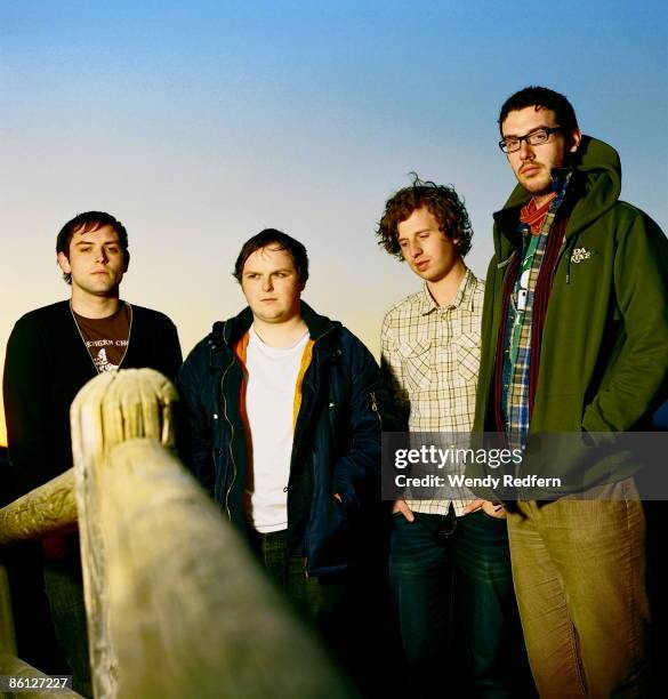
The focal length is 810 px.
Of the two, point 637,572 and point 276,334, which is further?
point 276,334

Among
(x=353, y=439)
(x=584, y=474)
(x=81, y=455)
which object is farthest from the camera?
(x=353, y=439)

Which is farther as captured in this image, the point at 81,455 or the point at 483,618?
the point at 483,618

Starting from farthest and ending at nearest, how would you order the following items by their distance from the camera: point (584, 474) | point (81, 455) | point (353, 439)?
point (353, 439) > point (584, 474) > point (81, 455)

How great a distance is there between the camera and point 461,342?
9.84ft

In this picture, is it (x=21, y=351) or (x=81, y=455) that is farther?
(x=21, y=351)

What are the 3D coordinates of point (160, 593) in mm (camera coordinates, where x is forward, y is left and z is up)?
(658, 141, -198)

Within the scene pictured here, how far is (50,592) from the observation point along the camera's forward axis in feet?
9.02

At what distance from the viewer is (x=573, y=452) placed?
7.76 ft

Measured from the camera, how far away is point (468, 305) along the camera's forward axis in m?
3.04

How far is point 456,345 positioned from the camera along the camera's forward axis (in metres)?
3.00

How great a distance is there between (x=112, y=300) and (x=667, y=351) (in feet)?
6.70

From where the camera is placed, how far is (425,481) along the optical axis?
9.78ft

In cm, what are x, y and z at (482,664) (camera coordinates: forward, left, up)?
(283, -52, -110)

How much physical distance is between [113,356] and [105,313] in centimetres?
20

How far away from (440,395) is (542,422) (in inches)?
23.8

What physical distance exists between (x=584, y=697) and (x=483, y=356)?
3.63 feet

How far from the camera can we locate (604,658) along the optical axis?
7.82ft

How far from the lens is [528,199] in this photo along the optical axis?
279 centimetres

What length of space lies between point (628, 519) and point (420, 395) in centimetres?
90

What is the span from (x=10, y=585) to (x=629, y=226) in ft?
6.79

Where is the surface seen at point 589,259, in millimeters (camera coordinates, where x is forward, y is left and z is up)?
(2432, -770, 270)

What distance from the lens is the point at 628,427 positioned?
2.31m
